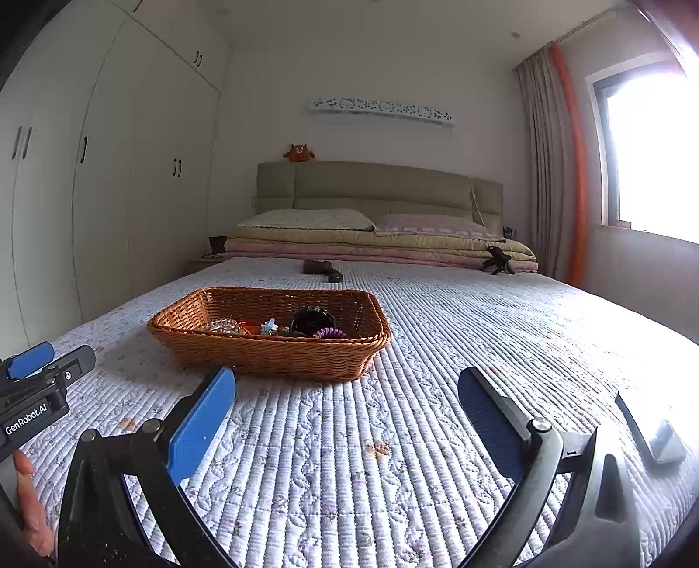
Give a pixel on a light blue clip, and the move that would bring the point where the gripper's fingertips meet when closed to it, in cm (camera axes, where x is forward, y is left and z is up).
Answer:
(269, 327), offset (21.9, 10.8, -1.2)

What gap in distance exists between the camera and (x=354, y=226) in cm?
131.9

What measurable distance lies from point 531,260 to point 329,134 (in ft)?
5.45

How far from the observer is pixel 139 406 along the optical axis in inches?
7.65

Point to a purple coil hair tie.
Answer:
[330,333]

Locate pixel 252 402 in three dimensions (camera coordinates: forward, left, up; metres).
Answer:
(0.242, 0.097, -0.112)

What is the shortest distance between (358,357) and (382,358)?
0.10 meters

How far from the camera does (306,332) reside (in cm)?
34.7

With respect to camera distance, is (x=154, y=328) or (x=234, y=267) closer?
(x=154, y=328)

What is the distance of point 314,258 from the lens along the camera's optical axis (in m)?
1.26

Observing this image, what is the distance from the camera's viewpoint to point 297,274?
0.90 meters

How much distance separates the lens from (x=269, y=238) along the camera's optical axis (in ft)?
4.18

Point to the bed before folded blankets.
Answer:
(379, 247)

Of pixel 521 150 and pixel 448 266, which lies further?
pixel 521 150

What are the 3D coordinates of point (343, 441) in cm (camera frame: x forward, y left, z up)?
(20.0, 0.5, -12.6)

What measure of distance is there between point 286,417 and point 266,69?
2552 millimetres

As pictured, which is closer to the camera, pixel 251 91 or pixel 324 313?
pixel 324 313

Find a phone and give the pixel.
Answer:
(650, 424)

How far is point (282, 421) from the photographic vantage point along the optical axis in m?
0.22

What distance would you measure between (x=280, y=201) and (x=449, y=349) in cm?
169.9

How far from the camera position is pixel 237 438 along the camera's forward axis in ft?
0.63
